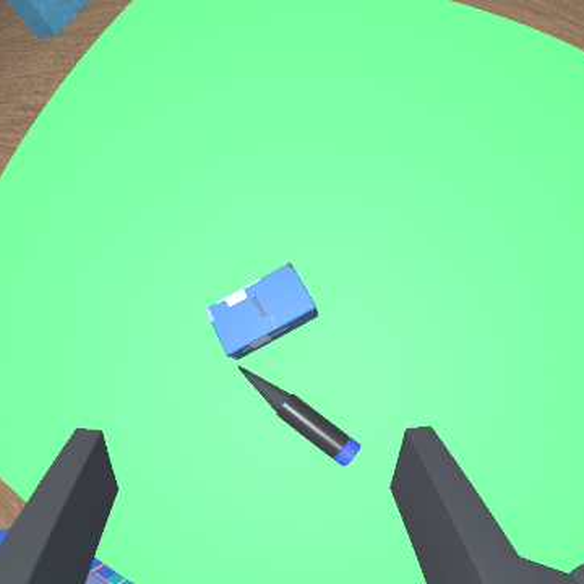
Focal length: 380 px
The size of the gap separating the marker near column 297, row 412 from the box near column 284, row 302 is 0.005 meters.
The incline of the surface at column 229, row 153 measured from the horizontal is 0°.
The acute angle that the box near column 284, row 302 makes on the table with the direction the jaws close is 26°.
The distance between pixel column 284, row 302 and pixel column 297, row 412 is 0.070 meters.
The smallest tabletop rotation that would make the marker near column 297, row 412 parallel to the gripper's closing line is 39°.
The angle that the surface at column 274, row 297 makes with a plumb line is 90°.
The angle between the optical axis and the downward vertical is 17°.
